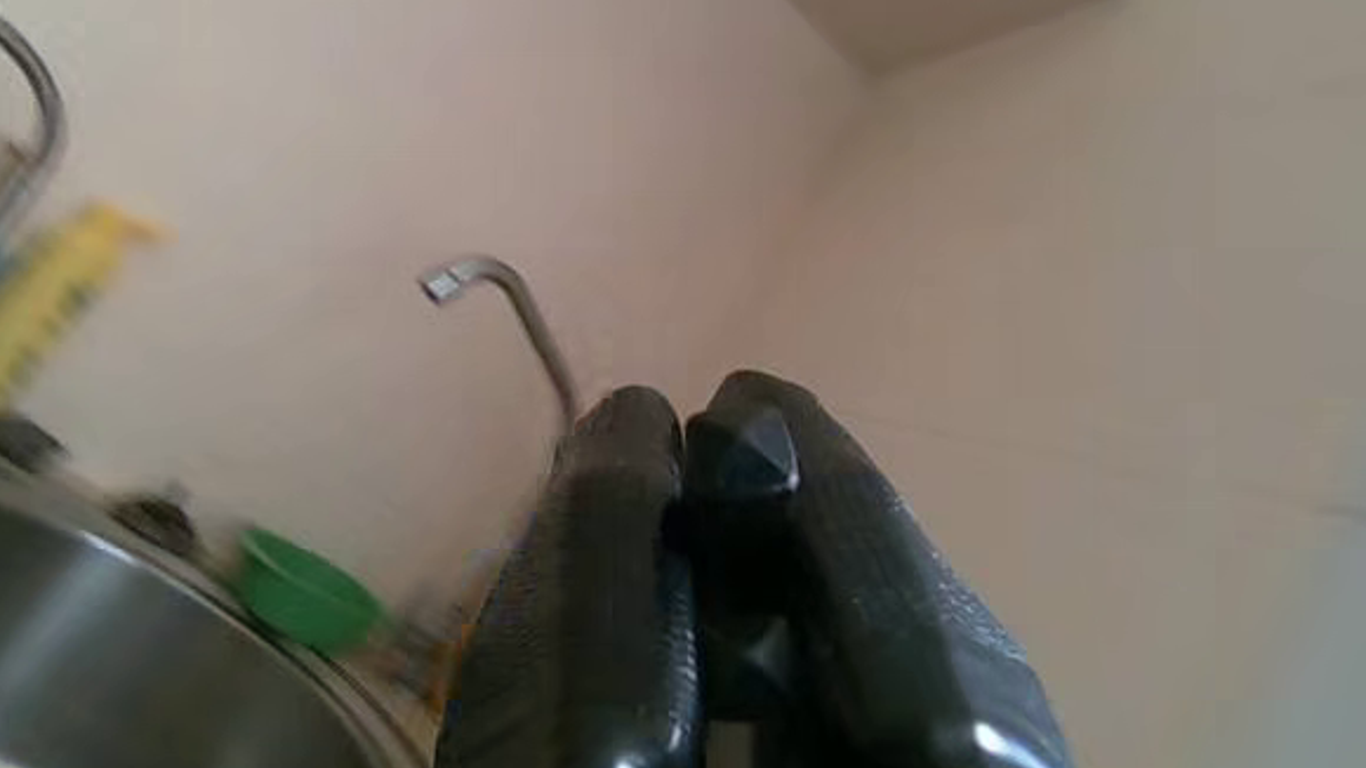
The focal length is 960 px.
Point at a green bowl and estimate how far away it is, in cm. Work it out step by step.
Pixel: (312, 601)
Edge pixels: (243, 566), (371, 630)
Size in the image = sqrt((371 - 243)^2 + (630 - 566)^2) = 143 px
Physical size: about 11.2 cm
Depth = focal length * physical size / size in the image = 960 * 11.2 / 143 = 75.2 cm
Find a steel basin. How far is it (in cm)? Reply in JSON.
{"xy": [81, 731], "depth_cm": 58.9}
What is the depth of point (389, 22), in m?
0.861
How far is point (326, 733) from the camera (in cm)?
57.2
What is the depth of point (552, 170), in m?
0.920
